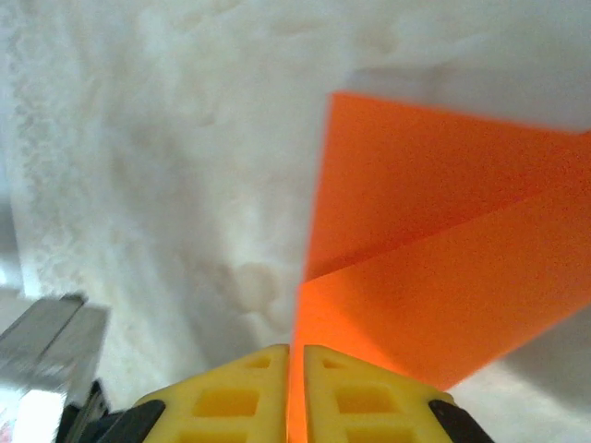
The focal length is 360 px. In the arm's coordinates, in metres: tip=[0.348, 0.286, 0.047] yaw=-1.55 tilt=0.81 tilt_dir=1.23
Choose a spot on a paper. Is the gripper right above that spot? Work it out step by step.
Paper: pixel (443, 278)
Going straight down, the gripper lands at: (359, 326)
Error right in the image ≈ 0.024 m
Error up in the image ≈ 0.021 m
Image right, in the arm's axes = (cos(yaw), sin(yaw)) = (cos(-1.55), sin(-1.55)) = (0.021, -1.000)
Image up, in the arm's axes = (-sin(yaw), cos(yaw)) = (1.000, 0.021)
Move = error right * image right + error up * image up = 0.024 * (0.021, -1.000) + 0.021 * (1.000, 0.021) = (0.022, -0.024) m
Goal = tip + move = (0.348, 0.286) + (0.022, -0.024) = (0.370, 0.262) m
Distance to move = sqrt(0.022^2 + (-0.024)^2) = 0.033 m
Lined up (within 0.02 m)? 0.033 >= 0.02, so no
